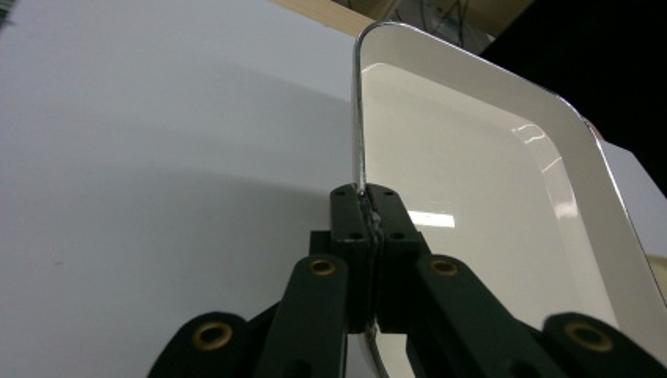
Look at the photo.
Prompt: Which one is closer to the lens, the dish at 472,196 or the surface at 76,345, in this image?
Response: surface at 76,345

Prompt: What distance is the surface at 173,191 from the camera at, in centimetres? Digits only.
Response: 16.0

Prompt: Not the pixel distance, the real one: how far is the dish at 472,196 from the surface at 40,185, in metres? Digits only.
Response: 0.185

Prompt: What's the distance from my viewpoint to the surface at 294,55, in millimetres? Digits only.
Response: 264

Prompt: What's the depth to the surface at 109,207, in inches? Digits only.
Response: 5.6

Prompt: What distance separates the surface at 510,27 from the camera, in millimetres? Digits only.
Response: 1284

